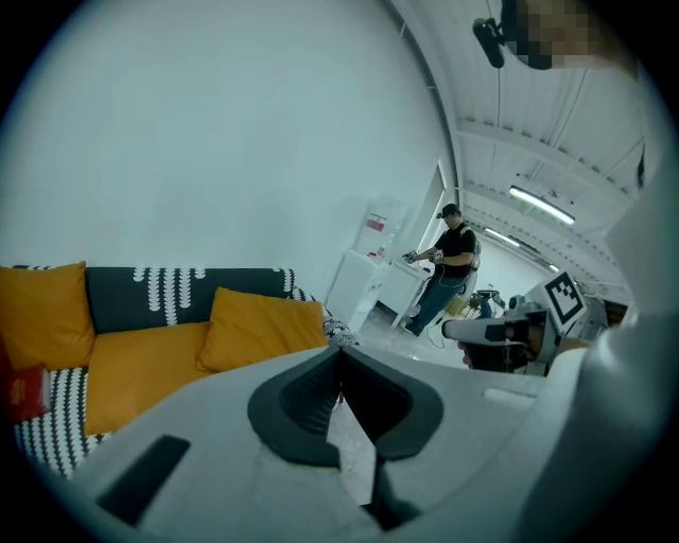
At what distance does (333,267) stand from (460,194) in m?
4.248

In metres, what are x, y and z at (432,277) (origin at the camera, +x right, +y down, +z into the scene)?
(1.306, 0.119, 2.063)

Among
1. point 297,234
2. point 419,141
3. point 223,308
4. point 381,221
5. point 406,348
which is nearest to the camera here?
point 223,308

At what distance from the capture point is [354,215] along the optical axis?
3.887 ft

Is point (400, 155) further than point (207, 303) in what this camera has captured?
Yes

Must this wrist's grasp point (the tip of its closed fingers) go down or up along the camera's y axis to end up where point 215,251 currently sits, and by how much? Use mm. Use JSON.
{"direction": "up", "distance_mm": 132}

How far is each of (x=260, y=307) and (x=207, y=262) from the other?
0.338 meters

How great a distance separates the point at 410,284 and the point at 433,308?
0.520 metres

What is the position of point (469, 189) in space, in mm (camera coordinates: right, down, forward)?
(2928, -1793, 2800)

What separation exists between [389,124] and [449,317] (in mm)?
4005

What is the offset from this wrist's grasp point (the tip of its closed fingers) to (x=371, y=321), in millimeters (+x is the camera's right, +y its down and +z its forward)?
(422, 647, 1919)

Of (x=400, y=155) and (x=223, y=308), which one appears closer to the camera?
(x=223, y=308)

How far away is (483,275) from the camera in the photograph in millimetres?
4396

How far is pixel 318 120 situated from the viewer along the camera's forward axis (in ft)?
2.149

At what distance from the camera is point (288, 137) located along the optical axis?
613mm

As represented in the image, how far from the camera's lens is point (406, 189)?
155.3 cm

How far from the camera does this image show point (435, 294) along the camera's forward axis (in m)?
1.987

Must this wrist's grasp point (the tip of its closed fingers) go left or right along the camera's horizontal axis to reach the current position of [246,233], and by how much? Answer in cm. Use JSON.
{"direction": "left", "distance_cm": 45.8}

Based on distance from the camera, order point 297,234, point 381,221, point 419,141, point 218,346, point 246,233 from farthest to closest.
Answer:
point 419,141 → point 381,221 → point 297,234 → point 246,233 → point 218,346

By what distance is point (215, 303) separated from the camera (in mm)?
575

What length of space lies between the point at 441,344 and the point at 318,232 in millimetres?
2500

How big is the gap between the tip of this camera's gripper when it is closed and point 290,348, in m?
0.543

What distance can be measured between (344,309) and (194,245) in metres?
1.090

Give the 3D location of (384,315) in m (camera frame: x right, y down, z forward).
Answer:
(0.673, 0.693, 2.275)

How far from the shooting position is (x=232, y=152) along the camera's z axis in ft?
1.637

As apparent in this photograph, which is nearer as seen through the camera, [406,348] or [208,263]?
[208,263]

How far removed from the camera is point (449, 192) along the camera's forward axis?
10.705 ft
